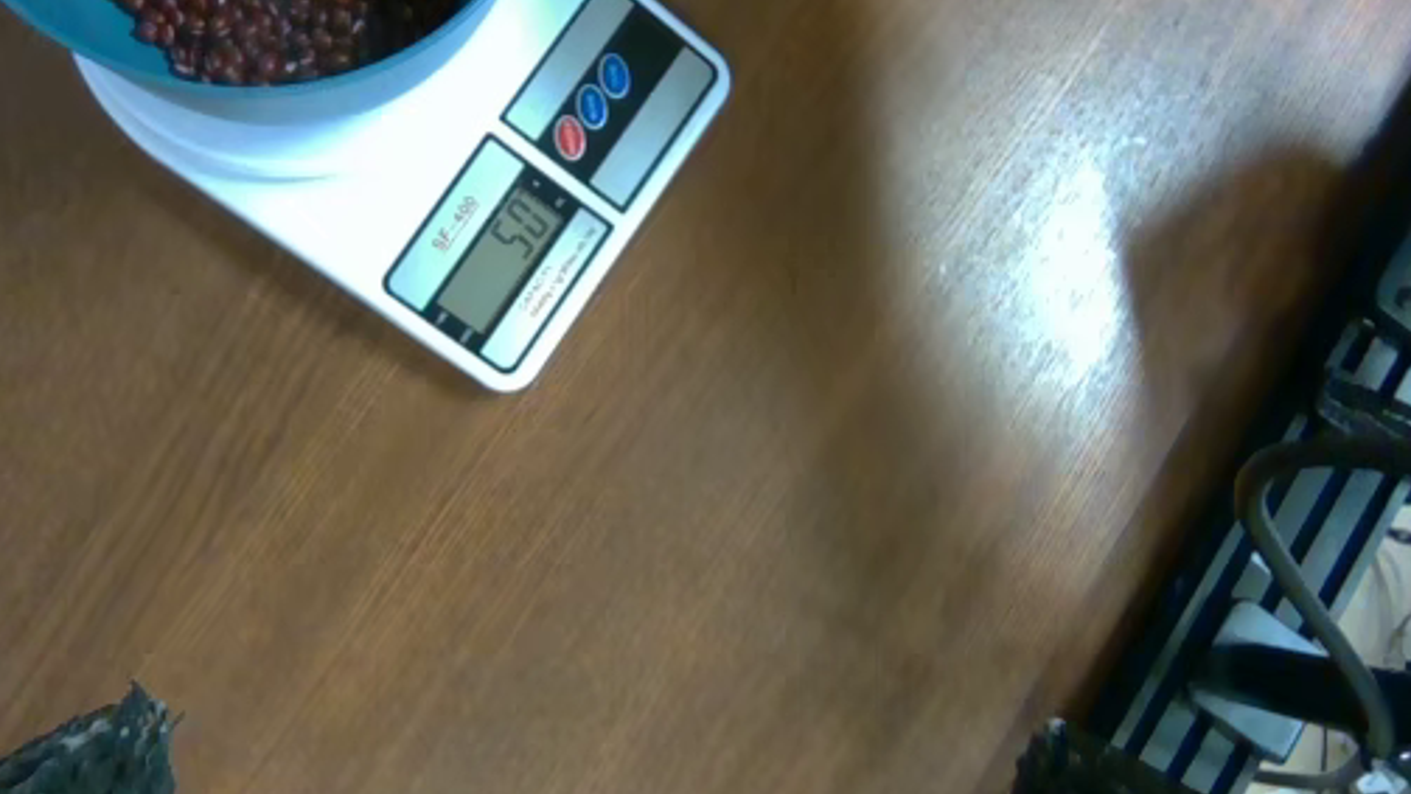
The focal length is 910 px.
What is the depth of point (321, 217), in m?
0.311
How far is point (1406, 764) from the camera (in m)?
0.309
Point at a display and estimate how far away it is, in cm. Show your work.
Position in the image: (523, 231)
Edges: (460, 317), (540, 202)
Span in pixels = √((540 − 460)² + (317 − 202)²) = 140 px
Actual span ≈ 5.1 cm
Depth = focal length × actual span ÷ span in pixels = 910 × 5.1 ÷ 140 = 33.1 cm
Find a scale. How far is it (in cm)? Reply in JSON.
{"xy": [467, 192], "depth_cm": 32.0}
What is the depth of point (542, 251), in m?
0.327
